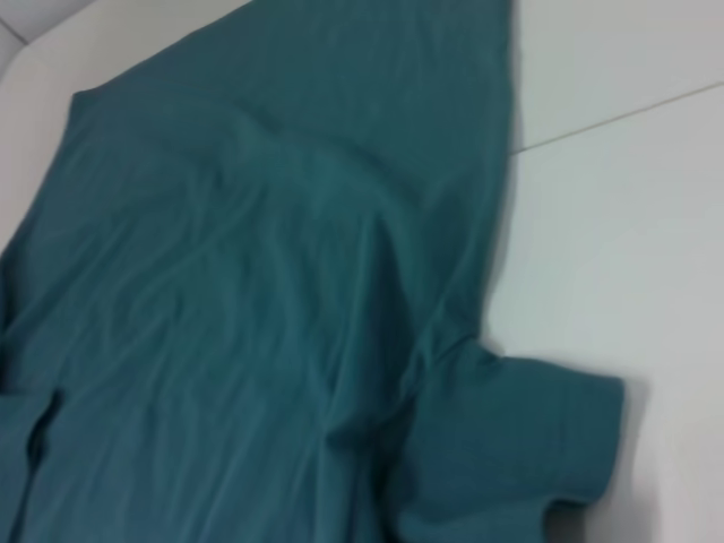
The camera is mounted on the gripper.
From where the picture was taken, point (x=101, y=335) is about 0.503 meters away.
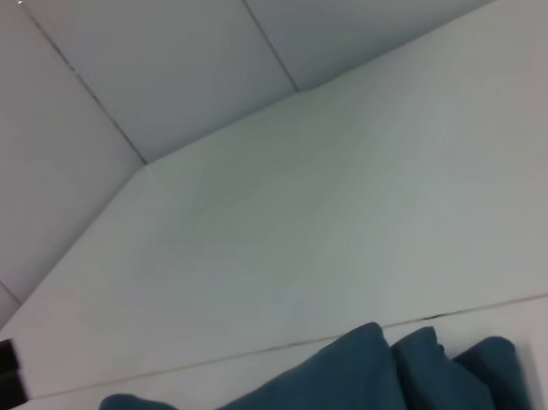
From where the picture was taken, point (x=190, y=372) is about 0.510 meters away.
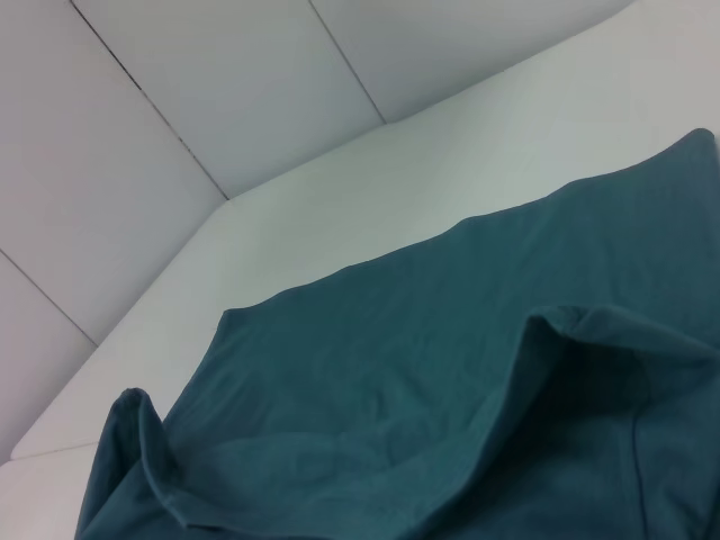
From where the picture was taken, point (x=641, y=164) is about 0.548 meters away.
